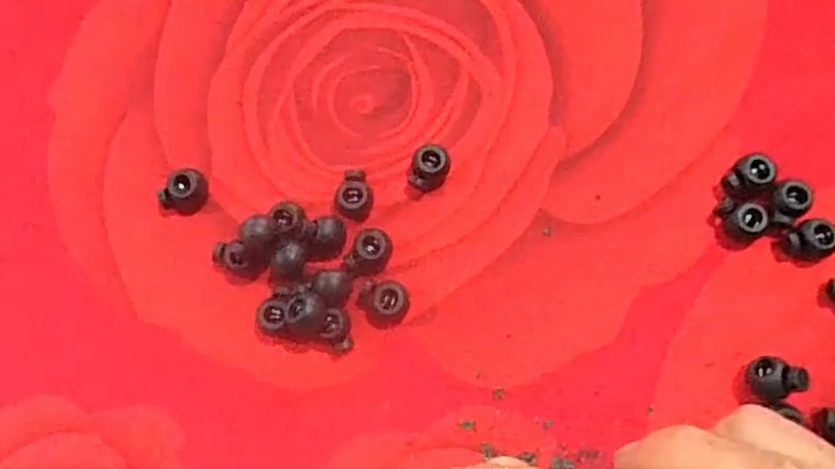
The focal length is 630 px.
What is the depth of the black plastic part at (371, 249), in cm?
24.8
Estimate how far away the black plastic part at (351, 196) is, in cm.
25.5
